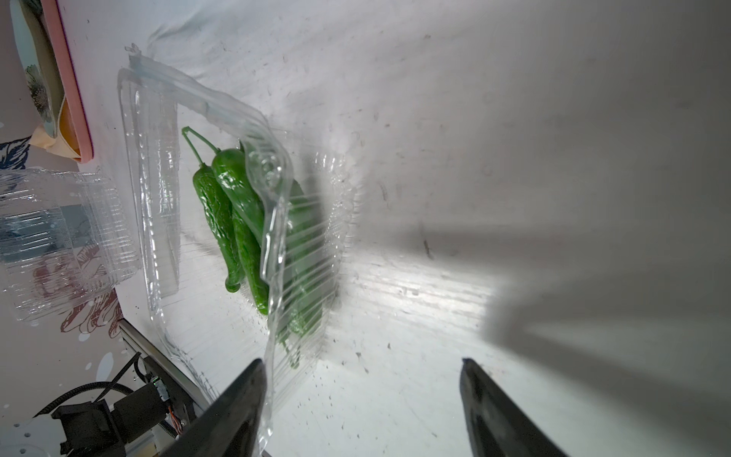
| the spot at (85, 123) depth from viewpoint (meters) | 0.404 |
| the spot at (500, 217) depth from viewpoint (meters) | 0.093 |
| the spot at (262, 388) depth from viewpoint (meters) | 0.092 |
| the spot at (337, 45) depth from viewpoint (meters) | 0.113 |
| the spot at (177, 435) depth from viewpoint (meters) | 0.457 |
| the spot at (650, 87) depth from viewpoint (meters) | 0.066 |
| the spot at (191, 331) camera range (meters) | 0.325 |
